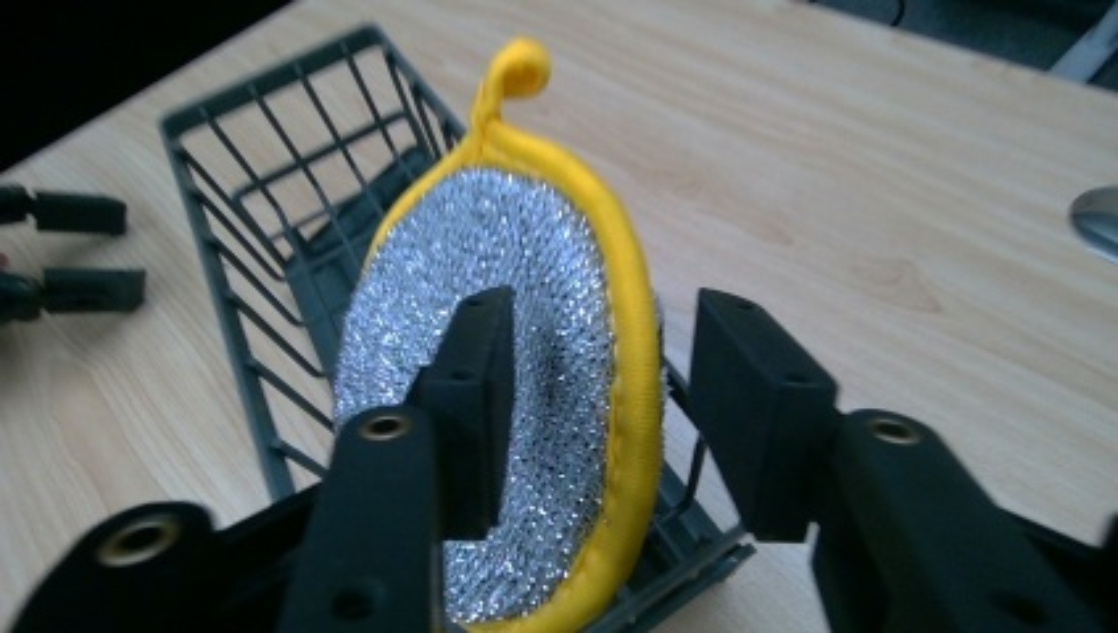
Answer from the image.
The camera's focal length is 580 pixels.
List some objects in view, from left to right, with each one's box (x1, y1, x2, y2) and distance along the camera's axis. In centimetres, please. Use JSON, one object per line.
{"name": "dark green plastic basket", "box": [163, 26, 751, 630], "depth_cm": 25.3}
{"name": "shiny metal object", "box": [1071, 187, 1118, 264], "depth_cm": 25.4}

